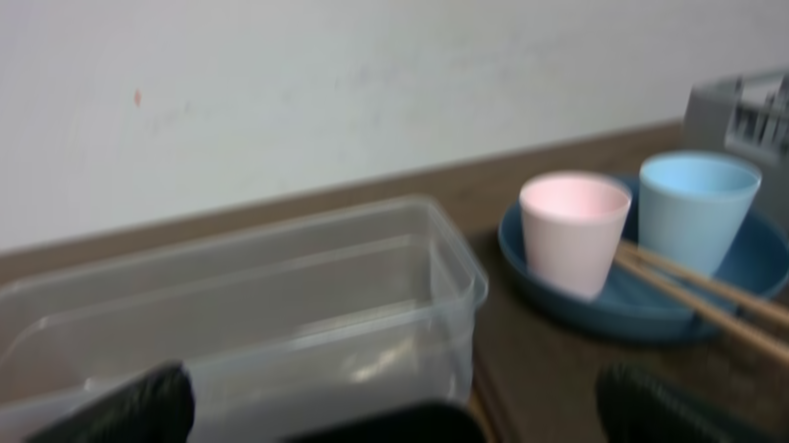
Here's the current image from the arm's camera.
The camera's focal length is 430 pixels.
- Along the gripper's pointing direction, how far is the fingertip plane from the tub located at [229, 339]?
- Roughly 210 millimetres
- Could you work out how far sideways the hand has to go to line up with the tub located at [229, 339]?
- Left 134 millimetres
